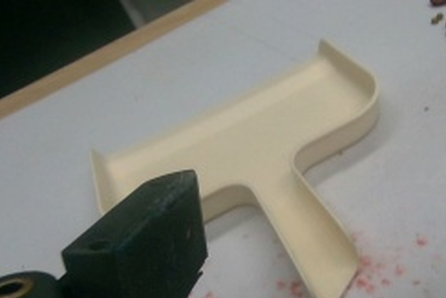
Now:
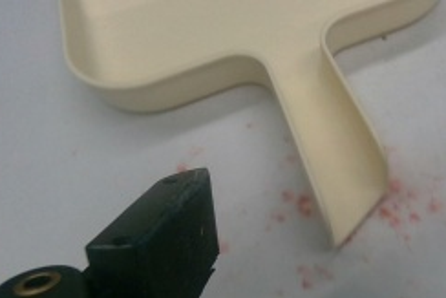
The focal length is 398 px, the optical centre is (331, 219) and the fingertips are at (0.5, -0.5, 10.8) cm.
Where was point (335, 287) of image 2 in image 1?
out of view
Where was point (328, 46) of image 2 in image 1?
[296, 167]
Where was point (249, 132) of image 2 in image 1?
[246, 241]
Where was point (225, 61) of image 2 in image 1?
[221, 191]
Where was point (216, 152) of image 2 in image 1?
[221, 260]
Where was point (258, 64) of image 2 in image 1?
[246, 189]
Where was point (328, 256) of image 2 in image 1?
out of view
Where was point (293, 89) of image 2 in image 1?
[275, 202]
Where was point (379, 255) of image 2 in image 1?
out of view
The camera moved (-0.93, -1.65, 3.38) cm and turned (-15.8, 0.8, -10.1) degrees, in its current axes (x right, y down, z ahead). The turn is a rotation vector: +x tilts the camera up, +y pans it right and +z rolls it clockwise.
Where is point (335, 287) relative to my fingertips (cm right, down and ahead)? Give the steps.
Same point in image 1: out of view, so can't triangulate
Depth by eye ≈ 13.4 cm
Right of the camera = (x − centre x) × depth / focal length = (335 − 331) × 13.4 / 398 = 0.1 cm
Down from the camera = (y − centre y) × depth / focal length = (287 − 219) × 13.4 / 398 = 2.3 cm
From the fingertips = (right, down, depth) − fingertips = (0.1, 2.3, 13.4) − (0.5, -0.5, 10.8) = (-0.4, 2.8, 2.6) cm
If I closed now, would that point be between the fingertips? no
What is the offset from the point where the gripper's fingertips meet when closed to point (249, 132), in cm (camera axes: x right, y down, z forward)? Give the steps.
Same point in image 1: (246, 241)
Lens distortion: small
Corrected for the turn = (246, 241) rotated by (15.8, -0.8, 10.1) degrees = (245, 114)
Shift in y = 114 − 132 = -18 px
Pixels from centre = 114 − 219 = -105 px
Depth = (focal length × move down − pixels from centre × move ahead) / shift = (398 × (-1.65) − (-105) × 3.38) / (-18) = (-656.7 − (-354.9)) / (-18) = -301.8 / (-18) = 16.8 cm
Right of the camera = (x − centre x) × depth / focal length = (249 − 331) × 16.8 / 398 = -3.5 cm
Down from the camera = (y − centre y) × depth / focal length = (132 − 219) × 16.8 / 398 = -3.7 cm
From the fingertips = (right, down, depth) − fingertips = (-3.5, -3.7, 16.8) − (0.5, -0.5, 10.8) = (-4.0, -3.2, 6.0) cm
If I closed now, would that point be between the fingertips? no
